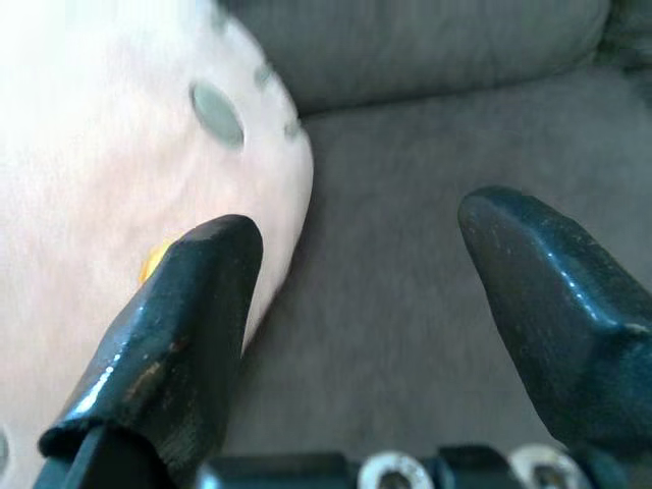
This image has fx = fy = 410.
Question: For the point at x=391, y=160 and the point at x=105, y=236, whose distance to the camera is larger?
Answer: point at x=391, y=160

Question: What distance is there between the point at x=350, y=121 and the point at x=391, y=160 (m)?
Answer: 0.066

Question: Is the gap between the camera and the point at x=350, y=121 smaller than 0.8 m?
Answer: yes

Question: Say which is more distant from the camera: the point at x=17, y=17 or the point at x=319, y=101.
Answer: point at x=319, y=101

